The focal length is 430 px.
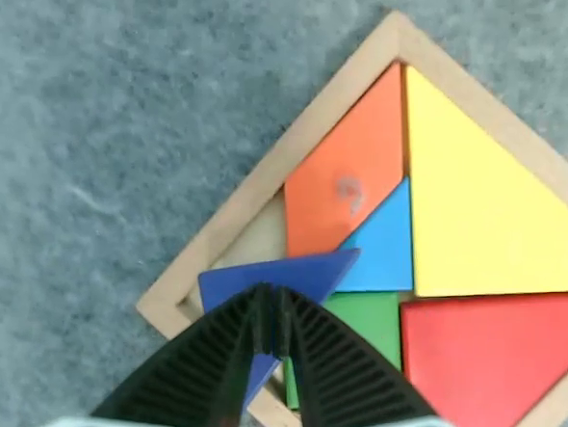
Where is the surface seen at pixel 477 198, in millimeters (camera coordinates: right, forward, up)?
(57, 126, 5)

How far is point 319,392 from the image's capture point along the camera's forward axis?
3.42 inches

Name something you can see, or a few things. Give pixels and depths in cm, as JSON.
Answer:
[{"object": "dark blue triangle", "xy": [302, 271], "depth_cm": 12.4}, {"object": "light blue triangle", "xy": [390, 244], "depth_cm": 12.9}, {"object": "yellow triangle", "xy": [481, 205], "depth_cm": 12.6}, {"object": "red triangle", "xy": [500, 349], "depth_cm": 12.8}, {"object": "square wooden tray", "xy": [271, 172], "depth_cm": 13.3}]

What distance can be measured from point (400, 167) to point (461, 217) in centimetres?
2.3

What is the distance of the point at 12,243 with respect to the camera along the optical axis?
149mm

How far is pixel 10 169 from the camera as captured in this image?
148 millimetres

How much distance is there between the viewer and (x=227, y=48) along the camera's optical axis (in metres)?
0.141

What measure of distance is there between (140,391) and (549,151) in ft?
0.405

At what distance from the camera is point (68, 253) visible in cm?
14.8

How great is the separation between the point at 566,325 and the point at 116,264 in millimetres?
142

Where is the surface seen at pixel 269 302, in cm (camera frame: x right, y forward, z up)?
(-0.4, 12.1, -2.5)

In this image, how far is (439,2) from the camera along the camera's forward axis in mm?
134

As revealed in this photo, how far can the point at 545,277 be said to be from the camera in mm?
126

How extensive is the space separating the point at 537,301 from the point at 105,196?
13.9 centimetres

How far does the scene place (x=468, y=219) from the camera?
127 millimetres
